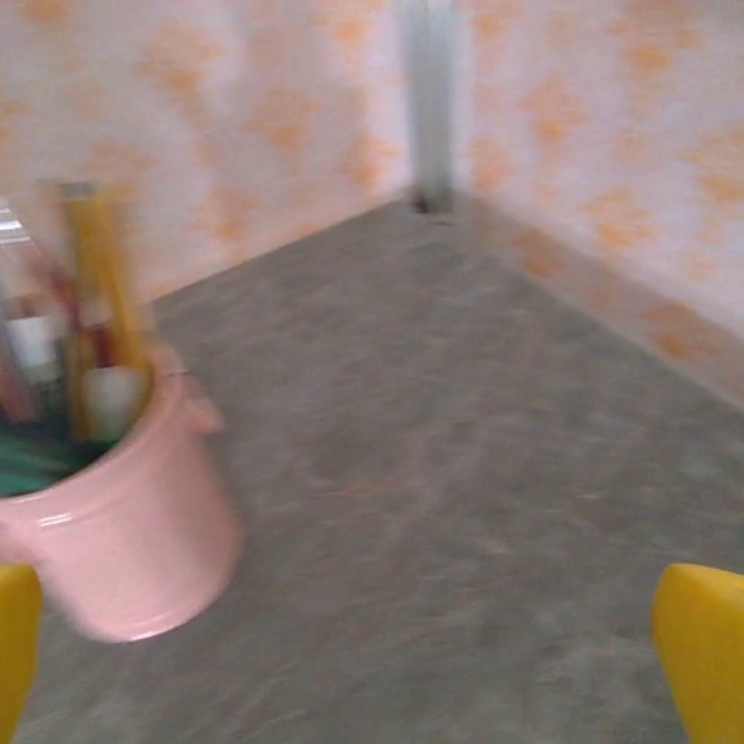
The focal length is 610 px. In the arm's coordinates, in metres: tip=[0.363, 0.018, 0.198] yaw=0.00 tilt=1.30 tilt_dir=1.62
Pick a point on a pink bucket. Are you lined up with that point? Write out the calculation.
Pink bucket: at (132, 541)
Going straight down, the gripper lands: below the image
Offset right in the image ~ -0.106 m
Offset up in the image ~ 0.088 m
Image right, in the arm's axes = (cos(yaw), sin(yaw)) = (cos(0.00), sin(0.00)) = (1.000, 0.000)
Image up, in the arm's axes = (-sin(yaw), cos(yaw)) = (0.000, 1.000)
Move = offset right * image right + offset up * image up = -0.106 * (1.000, 0.000) + 0.088 * (0.000, 1.000) = (-0.106, 0.088) m
New position = tip + move = (0.363, 0.018) + (-0.106, 0.088) = (0.257, 0.106) m
Length of the move = sqrt((-0.106)**2 + 0.088**2) = 0.138 m
Lined up (within 0.02 m)? 0.138 >= 0.02, so no
